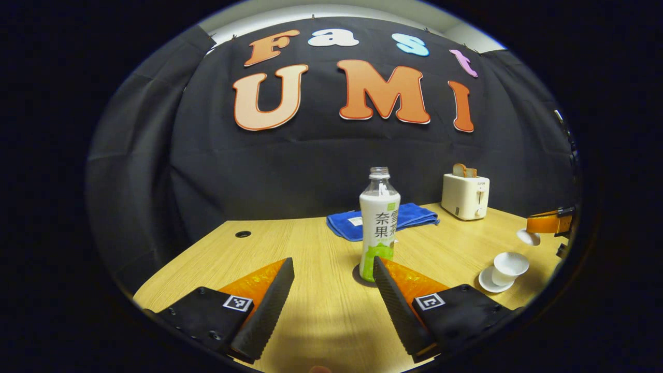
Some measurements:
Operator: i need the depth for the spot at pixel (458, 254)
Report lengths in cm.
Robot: about 26.3 centimetres
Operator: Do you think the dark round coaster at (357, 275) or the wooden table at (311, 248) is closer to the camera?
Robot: the dark round coaster
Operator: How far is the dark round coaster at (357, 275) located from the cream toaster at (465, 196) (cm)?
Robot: about 46.0 centimetres
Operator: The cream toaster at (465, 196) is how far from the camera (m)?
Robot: about 0.424 metres
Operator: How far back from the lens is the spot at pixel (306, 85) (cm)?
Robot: about 47.8 centimetres
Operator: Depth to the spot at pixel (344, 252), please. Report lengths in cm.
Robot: about 36.5 centimetres
